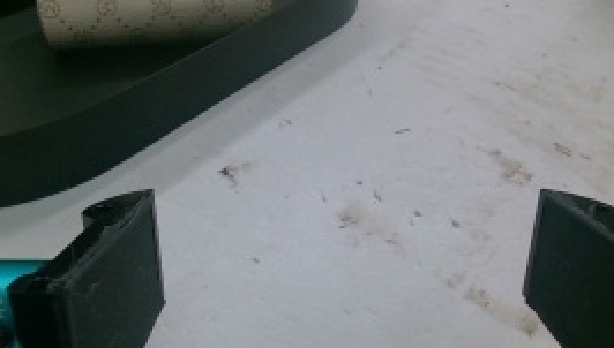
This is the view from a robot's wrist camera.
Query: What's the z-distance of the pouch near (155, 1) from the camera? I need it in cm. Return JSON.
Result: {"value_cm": 23.9}
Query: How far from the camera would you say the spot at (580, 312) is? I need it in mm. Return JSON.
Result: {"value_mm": 87}
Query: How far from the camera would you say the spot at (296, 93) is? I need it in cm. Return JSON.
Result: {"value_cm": 24.3}
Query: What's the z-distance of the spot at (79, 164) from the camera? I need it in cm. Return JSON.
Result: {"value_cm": 18.1}
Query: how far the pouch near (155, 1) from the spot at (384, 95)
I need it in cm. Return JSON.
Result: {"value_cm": 11.6}
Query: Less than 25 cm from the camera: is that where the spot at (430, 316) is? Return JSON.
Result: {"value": true}
